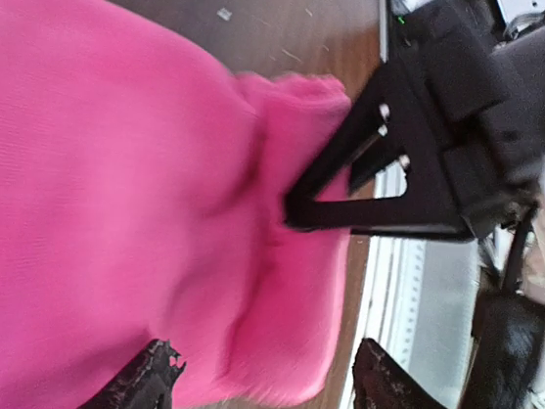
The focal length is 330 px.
Is the pink towel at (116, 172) further left than the gripper is? Reply YES or NO.
YES.
vertical distance from gripper axis to the pink towel (end-effector frame)? A rough figure will do. Don't use digits.
Four centimetres up.
How far to go forward till I'm level with the pink towel? A rough figure will do. Don't use digits.
Four centimetres.
